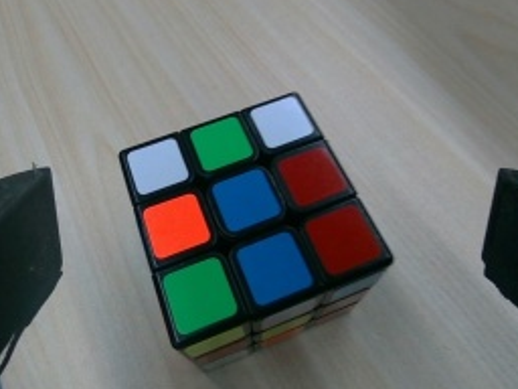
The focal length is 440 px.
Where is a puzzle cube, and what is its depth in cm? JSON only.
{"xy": [270, 258], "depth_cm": 10.9}
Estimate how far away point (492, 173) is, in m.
0.178
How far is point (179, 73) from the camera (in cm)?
21.3
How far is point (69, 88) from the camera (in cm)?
21.2
